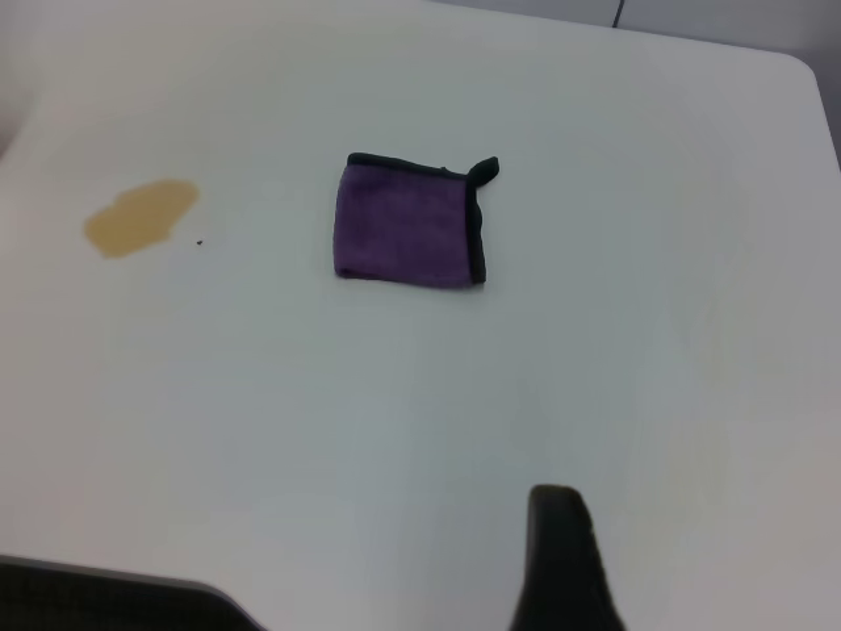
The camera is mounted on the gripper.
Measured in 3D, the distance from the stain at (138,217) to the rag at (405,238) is 0.201m.
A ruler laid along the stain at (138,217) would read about 0.087m.
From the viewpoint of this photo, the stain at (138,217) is 0.604m away.
